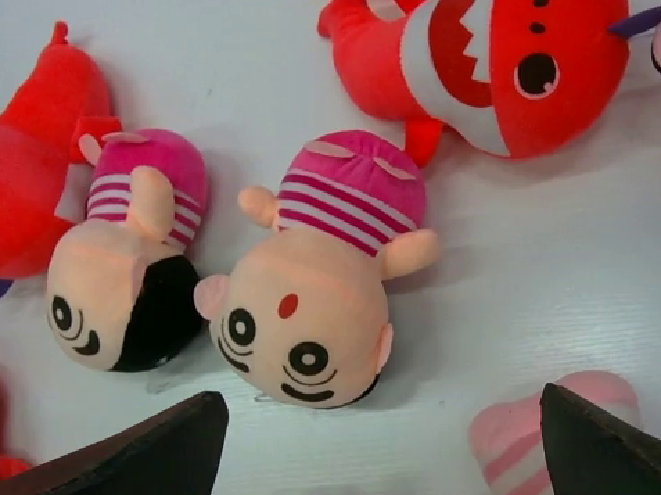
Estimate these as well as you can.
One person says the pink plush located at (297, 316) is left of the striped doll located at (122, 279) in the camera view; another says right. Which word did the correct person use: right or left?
right
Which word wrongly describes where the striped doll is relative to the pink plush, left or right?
right
